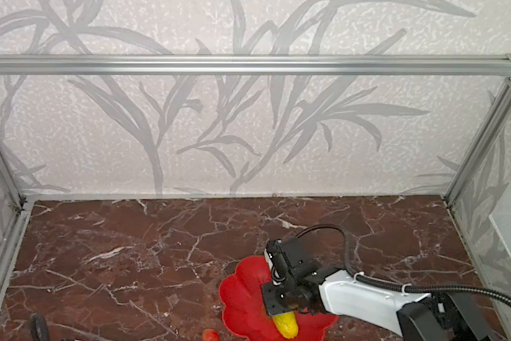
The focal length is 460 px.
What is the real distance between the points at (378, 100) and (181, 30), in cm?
48.0
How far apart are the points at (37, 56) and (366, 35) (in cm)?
68.8
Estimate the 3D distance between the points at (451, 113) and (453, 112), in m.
0.007
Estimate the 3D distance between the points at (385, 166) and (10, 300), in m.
0.994
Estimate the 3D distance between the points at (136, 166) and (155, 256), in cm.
25.8
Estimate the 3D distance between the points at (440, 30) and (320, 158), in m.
0.384
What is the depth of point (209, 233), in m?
1.169
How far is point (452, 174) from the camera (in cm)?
122.7
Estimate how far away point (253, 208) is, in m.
1.220
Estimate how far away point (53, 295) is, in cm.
104.4
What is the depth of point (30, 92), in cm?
102.8
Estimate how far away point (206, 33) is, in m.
0.937
